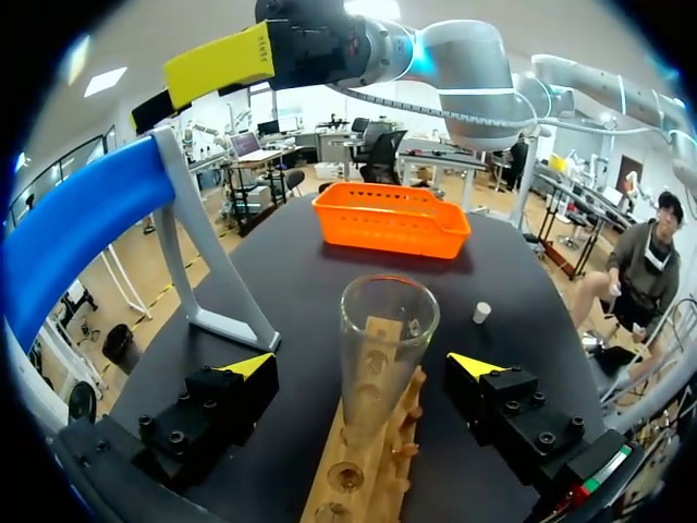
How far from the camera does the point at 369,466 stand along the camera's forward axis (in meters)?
0.103

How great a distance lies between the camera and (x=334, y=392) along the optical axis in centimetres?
22.5

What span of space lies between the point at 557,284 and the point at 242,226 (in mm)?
3025

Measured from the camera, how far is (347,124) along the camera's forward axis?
3927 millimetres

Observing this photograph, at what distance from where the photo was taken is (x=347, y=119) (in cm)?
425.9

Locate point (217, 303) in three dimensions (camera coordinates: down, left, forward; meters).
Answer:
(0.050, 0.233, 0.325)

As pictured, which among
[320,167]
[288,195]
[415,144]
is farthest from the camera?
[320,167]

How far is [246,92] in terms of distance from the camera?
166.67 inches

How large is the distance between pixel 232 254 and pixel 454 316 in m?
0.436

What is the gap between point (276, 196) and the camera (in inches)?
100.16

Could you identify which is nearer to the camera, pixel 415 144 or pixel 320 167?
pixel 415 144

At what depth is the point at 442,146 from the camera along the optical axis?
201.7 cm

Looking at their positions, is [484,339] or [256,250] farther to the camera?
[256,250]

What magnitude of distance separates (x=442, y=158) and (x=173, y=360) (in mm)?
1769

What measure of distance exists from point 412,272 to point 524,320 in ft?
0.689

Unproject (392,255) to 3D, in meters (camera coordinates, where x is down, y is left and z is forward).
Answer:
(-0.032, -0.061, 0.430)

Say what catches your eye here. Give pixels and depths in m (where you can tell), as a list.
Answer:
- tube (387,328)
- wooden rack (376,470): 0.102 m

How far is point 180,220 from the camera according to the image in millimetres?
162
